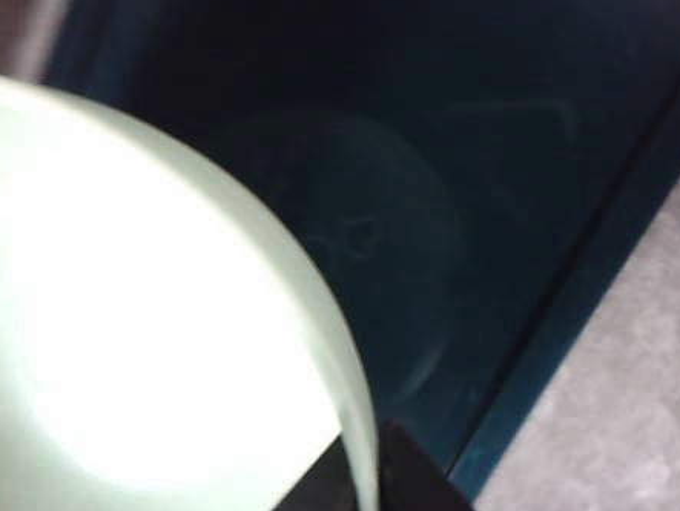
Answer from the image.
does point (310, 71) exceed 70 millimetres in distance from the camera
Yes
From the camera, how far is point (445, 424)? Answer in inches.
Maybe 7.3 inches.
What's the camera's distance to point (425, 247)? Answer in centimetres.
Its depth is about 18.0 centimetres.
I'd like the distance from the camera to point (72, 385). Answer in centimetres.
I'd estimate 15.5 centimetres.
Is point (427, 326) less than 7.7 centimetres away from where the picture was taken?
No
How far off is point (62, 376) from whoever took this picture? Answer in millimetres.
About 155 millimetres.
